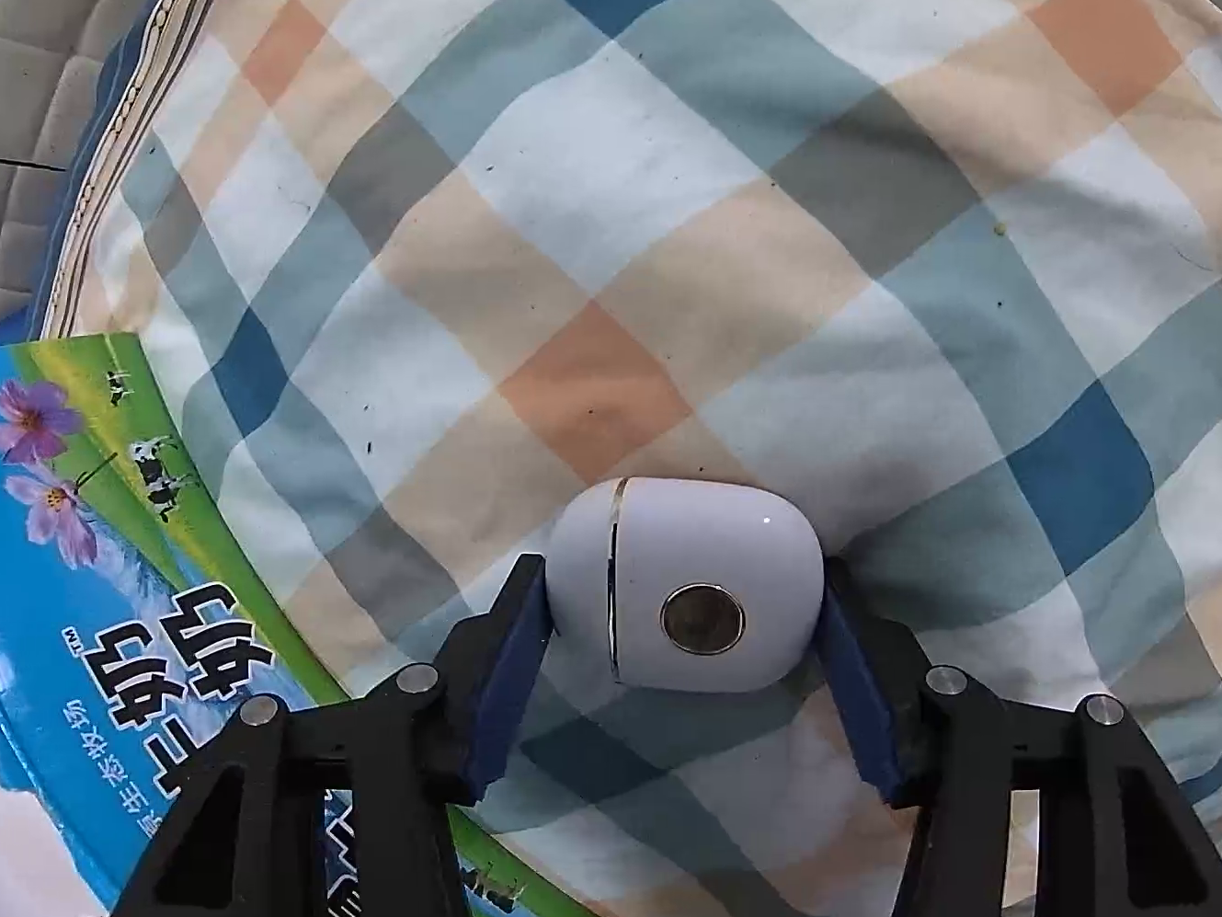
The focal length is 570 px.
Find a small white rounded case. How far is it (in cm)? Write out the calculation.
Location: (685, 584)
Edge pixels: (546, 572), (821, 597)
Apparent size = sqrt((821 - 546)^2 + (597 - 572)^2) = 276 px
Physical size ≈ 5.3 cm
Depth = focal length * physical size / apparent size = 570 * 5.3 / 276 = 10.9 cm
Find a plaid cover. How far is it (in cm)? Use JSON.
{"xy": [951, 177], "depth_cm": 9.7}
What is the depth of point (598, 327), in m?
0.12
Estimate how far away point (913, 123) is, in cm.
9.6
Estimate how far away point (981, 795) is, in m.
0.05
